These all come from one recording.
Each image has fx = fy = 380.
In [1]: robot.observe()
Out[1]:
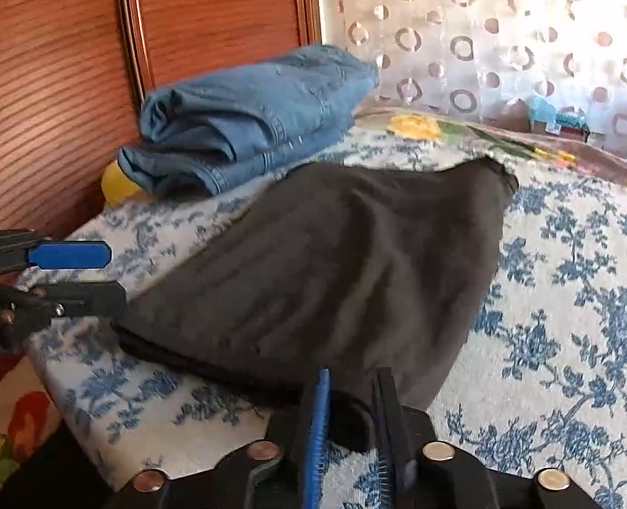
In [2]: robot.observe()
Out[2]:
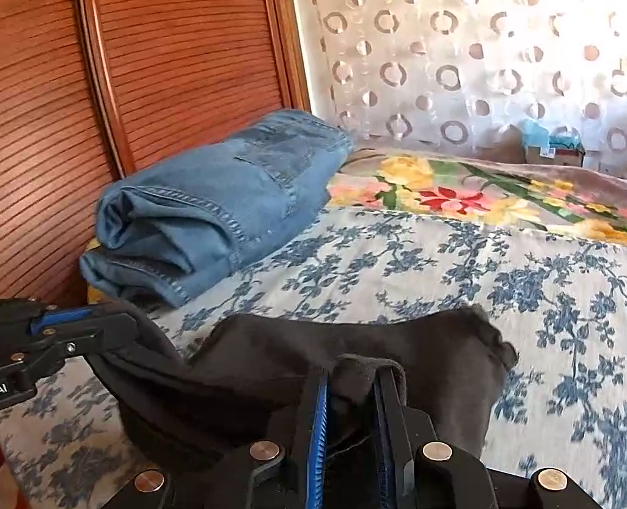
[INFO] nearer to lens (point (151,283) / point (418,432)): point (418,432)
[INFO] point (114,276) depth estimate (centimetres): 36.8
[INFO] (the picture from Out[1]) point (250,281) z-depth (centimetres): 25.3
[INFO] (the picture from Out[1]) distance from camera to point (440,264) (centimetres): 23.3
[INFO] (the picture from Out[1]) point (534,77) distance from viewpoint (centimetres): 161.5
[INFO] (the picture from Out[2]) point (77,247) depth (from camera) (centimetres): 81.4
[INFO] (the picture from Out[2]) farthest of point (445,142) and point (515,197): point (445,142)
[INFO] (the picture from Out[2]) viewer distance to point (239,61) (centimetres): 111.9
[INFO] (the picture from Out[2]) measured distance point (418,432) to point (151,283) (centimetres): 31.5
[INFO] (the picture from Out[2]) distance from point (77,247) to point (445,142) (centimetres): 189.5
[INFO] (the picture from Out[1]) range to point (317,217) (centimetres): 31.5
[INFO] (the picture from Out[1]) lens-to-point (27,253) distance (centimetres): 20.2
